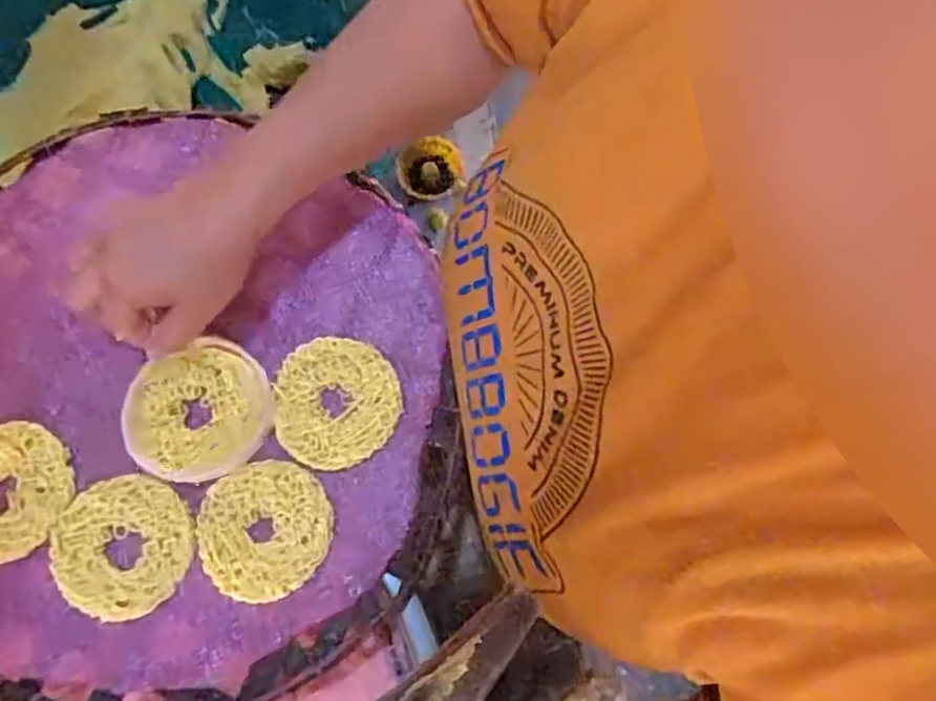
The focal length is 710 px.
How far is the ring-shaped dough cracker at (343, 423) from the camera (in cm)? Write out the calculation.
Endpoints: (336, 336), (336, 471)
Physical size ≈ 8.4 cm
Size in pixels = 471 − 336 = 135 px
Distance from the camera = focal length × physical size / size in pixels = 710 × 8.4 / 135 = 44.2 cm
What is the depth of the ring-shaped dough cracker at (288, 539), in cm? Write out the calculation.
Endpoints: (265, 459), (265, 604)
Physical size ≈ 8.7 cm
Size in pixels = 604 − 459 = 145 px
Distance from the camera = focal length × physical size / size in pixels = 710 × 8.7 / 145 = 42.6 cm
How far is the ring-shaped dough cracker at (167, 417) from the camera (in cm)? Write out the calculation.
Endpoints: (121, 410), (274, 410)
Physical size ≈ 9.5 cm
Size in pixels = 274 − 121 = 153 px
Distance from the camera = focal length × physical size / size in pixels = 710 × 9.5 / 153 = 44.1 cm
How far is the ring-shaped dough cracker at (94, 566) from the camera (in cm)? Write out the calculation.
Endpoints: (124, 474), (124, 622)
Physical size ≈ 8.8 cm
Size in pixels = 622 − 474 = 148 px
Distance from the camera = focal length × physical size / size in pixels = 710 × 8.8 / 148 = 42.2 cm
